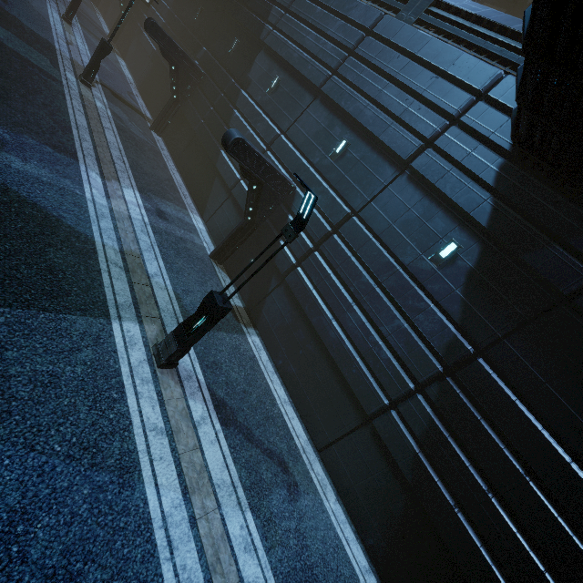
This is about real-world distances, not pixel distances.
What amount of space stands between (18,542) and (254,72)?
19.4 meters

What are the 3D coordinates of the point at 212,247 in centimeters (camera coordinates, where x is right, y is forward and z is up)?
(-388, 1437, 218)

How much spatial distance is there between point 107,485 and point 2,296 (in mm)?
4156

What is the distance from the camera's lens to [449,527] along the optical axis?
7391 mm

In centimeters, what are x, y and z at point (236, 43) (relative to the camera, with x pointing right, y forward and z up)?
(-323, 1706, 1453)

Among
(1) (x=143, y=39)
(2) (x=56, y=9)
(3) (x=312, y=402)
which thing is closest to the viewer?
(3) (x=312, y=402)

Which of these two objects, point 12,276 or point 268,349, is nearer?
point 12,276

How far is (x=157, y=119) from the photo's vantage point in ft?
61.9

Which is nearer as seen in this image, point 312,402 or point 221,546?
point 221,546

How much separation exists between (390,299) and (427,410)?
3.41 m

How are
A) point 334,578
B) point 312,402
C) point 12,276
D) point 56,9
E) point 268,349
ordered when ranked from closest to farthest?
point 12,276, point 334,578, point 312,402, point 268,349, point 56,9

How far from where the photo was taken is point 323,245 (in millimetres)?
11031

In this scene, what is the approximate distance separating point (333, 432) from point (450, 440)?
348 cm

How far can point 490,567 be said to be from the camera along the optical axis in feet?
22.5

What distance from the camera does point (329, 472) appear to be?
9484 millimetres

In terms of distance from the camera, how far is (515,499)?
6844 millimetres

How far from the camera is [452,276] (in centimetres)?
867

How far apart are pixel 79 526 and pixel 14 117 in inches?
481

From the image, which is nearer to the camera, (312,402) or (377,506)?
(377,506)

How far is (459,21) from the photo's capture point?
10.4 m

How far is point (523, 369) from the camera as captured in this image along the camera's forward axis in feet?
24.2

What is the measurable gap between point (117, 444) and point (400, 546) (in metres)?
7.96

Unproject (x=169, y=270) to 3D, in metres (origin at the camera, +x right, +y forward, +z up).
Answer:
(-4.36, 10.46, 0.77)
